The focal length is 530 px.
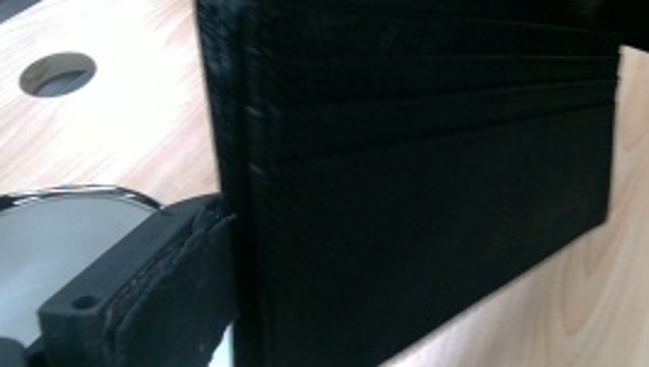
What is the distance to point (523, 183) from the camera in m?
0.171

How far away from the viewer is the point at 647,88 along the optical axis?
0.369 meters

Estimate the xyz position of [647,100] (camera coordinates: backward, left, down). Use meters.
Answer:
(-0.362, -0.239, -0.062)

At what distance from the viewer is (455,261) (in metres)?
0.153

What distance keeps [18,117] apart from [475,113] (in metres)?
0.335

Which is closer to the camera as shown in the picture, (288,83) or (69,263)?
(288,83)

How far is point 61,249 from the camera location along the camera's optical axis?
21.4 cm

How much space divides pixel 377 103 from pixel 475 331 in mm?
184

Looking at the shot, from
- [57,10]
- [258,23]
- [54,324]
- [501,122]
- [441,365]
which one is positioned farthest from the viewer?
[57,10]

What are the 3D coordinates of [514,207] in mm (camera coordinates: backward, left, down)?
(-170, -63, 8)

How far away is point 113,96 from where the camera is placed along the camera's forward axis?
0.385m

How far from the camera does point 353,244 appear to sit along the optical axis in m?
0.126

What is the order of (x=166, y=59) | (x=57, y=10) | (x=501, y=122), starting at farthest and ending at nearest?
(x=57, y=10) > (x=166, y=59) > (x=501, y=122)

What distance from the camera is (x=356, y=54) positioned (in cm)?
11.9

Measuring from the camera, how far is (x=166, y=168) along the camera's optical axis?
0.342 m

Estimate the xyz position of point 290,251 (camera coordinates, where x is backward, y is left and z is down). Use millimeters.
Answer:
(-99, 6, 13)

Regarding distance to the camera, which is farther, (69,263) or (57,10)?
(57,10)

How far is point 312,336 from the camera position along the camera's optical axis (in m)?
0.120

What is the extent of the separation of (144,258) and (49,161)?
12.27 inches

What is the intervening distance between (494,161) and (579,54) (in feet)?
0.203

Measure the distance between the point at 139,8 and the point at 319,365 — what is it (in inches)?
15.77

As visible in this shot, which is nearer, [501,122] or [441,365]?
[501,122]

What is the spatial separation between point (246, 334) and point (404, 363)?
0.171 meters
